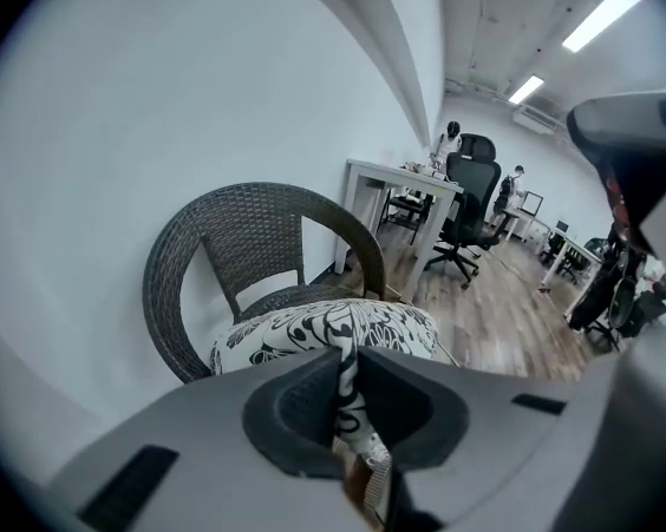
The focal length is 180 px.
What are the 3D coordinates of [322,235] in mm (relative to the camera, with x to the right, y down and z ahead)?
(-57, -170, 978)

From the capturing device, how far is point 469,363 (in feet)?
2.500

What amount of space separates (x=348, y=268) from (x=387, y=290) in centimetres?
34.0

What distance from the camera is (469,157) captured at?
37.63 inches

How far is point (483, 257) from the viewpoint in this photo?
196.4cm

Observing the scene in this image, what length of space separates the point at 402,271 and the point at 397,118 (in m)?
1.416

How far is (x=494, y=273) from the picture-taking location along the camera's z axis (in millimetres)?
1646

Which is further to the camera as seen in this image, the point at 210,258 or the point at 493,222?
the point at 493,222

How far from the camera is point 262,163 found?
46.3 cm

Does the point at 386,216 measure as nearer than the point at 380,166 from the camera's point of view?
No

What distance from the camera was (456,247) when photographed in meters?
1.491

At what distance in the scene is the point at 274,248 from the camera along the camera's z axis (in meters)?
0.504

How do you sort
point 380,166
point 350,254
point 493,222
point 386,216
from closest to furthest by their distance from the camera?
point 380,166 < point 350,254 < point 386,216 < point 493,222

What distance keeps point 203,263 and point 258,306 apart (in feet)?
0.619

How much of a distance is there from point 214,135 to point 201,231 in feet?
0.737

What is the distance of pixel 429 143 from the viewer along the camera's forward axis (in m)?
2.908

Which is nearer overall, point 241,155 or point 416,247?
point 241,155

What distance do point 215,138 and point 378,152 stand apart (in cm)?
122.6

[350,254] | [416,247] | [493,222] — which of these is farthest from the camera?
[493,222]

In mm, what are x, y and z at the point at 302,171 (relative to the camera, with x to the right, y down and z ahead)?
(-119, -359, 626)

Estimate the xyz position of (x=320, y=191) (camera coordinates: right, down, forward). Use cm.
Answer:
(-6.0, -34.3, 78.0)

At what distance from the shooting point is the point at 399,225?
231.0 cm

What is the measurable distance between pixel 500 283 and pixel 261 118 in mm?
2364
